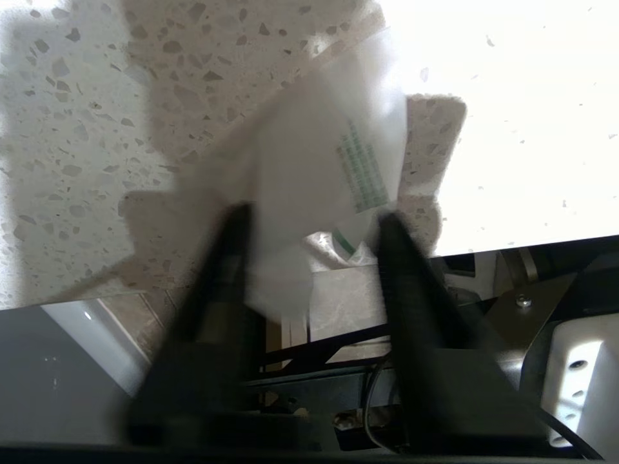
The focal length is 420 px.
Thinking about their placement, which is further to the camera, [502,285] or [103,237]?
[502,285]

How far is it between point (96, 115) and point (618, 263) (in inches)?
14.36

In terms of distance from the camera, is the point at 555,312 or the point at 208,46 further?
the point at 555,312

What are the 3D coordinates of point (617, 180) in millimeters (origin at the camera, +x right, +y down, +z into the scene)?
(103, -17, 148)

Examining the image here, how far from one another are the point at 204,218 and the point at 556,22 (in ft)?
0.383

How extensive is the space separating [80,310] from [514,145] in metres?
0.585

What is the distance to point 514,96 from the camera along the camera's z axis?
0.406 feet

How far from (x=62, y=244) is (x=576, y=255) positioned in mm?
362

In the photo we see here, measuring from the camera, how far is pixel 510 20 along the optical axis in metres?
0.109

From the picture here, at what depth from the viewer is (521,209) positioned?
155 mm

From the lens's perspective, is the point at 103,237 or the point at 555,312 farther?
the point at 555,312

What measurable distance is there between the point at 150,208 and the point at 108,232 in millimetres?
21

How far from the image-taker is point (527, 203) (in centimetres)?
15.3

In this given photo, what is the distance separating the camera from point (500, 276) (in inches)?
14.21

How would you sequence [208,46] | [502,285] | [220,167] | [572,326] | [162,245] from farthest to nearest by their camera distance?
[502,285] > [572,326] > [162,245] > [220,167] > [208,46]

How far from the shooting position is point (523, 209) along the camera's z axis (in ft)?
0.509

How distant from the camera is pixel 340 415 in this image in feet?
1.078

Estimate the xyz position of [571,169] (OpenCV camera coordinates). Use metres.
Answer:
(0.085, -0.021, 0.144)

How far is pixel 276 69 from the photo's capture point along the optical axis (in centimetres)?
11.3

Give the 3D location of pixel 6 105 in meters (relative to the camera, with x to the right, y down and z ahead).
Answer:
(-0.086, -0.036, 0.113)

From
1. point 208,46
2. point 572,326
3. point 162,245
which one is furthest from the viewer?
point 572,326

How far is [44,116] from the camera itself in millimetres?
117

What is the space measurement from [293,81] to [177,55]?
0.103ft
